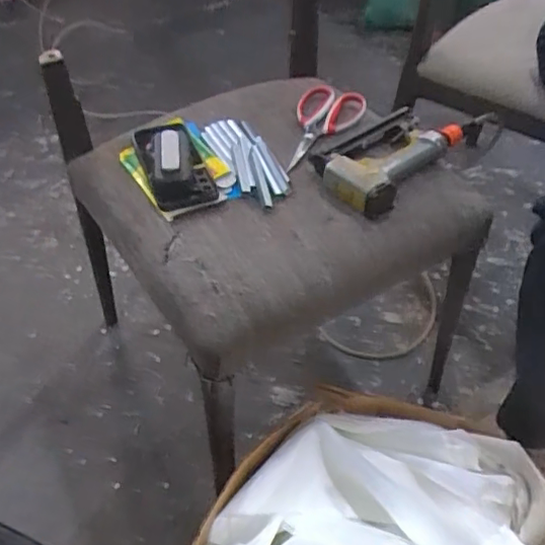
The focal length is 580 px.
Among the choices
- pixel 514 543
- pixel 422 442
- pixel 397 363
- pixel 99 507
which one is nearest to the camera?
pixel 514 543

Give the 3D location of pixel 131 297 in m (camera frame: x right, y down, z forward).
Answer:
(-0.299, 0.053, 1.217)

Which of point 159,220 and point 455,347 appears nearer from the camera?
point 159,220

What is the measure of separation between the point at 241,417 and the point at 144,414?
0.578ft

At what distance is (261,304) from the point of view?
0.630 meters

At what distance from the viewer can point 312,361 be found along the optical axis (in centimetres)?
109.9

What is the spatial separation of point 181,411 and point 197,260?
46.9cm

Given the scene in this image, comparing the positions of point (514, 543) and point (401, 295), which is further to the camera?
point (401, 295)

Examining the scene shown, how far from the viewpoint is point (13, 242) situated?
4.455 feet

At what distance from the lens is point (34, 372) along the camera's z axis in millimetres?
1088

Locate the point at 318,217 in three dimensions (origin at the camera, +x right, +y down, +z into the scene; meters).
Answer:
(0.057, -0.069, 0.715)

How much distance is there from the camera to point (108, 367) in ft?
3.613

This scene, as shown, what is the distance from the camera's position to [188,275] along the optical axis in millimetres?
654

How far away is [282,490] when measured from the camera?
72.6 centimetres

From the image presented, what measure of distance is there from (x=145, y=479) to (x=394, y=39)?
1557mm

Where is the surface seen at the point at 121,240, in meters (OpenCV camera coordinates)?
(-0.197, -0.042, 0.750)

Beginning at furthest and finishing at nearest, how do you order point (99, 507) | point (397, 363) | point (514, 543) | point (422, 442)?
point (397, 363)
point (99, 507)
point (422, 442)
point (514, 543)

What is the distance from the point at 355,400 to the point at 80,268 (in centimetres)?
75.2

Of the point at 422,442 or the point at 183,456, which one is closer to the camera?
the point at 422,442

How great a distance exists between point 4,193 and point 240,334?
1135 mm

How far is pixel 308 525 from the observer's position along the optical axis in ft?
2.378

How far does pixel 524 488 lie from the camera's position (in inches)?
27.52

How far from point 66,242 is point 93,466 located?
0.582m
